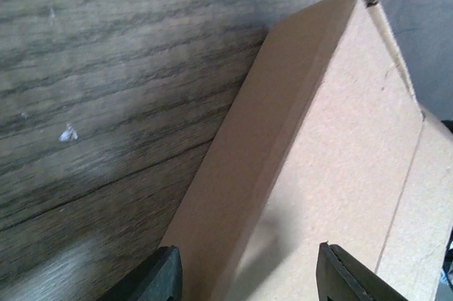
Does moving the small white scratch at pixel column 69, row 134 to the image centre require decreasing its x-coordinate? -> no
Would nudging the camera leftward bring the small white scratch at pixel column 69, row 134 closer to the middle of the view? -> yes
